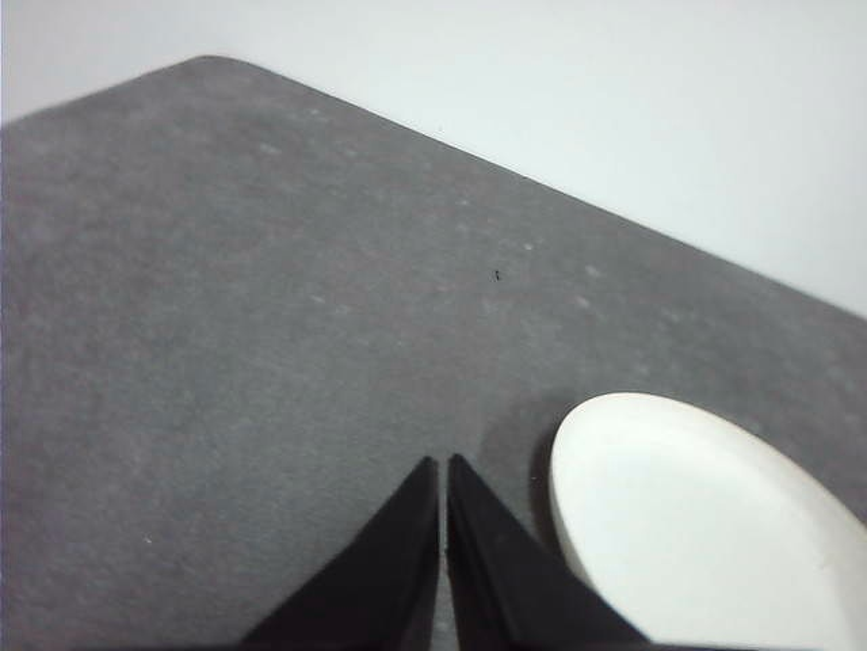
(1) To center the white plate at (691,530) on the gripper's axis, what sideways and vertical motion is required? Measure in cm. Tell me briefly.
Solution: Go 13 cm right and 14 cm down.
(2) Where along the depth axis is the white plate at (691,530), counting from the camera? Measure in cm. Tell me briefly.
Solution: 32 cm or so.
